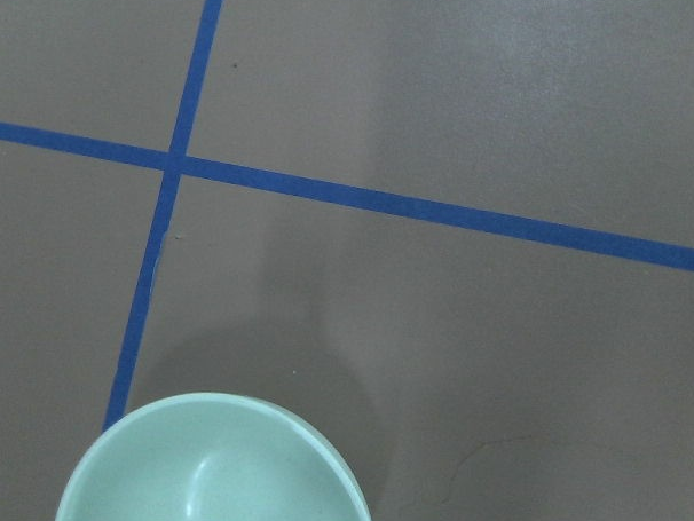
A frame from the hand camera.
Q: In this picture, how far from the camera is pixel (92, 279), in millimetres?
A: 283 millimetres
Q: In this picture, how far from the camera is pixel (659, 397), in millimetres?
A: 233 millimetres
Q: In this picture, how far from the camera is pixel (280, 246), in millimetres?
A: 267 millimetres
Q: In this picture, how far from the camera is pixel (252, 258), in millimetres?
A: 269 millimetres
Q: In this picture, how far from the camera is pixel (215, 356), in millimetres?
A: 269 millimetres
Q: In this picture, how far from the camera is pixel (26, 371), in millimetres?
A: 287 millimetres
